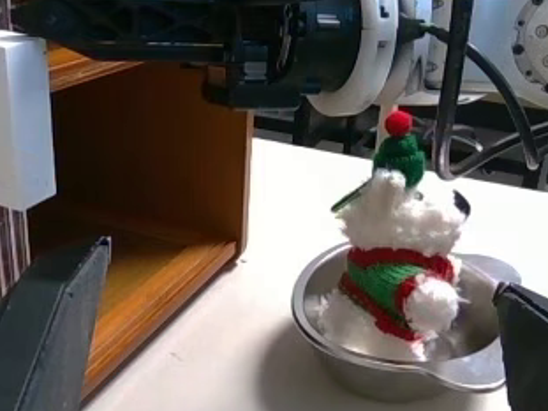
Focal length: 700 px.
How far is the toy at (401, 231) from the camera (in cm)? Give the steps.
Actual span ~ 11.0 cm
Endpoints: (379, 356), (417, 146)
Span in pixels = sqrt((417 - 379)**2 + (356 - 146)**2) = 213 px
Depth = focal length * actual span / span in pixels = 700 * 11.0 / 213 = 36.2 cm
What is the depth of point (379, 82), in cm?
26.5
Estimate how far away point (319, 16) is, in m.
0.246
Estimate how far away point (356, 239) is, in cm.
37.6
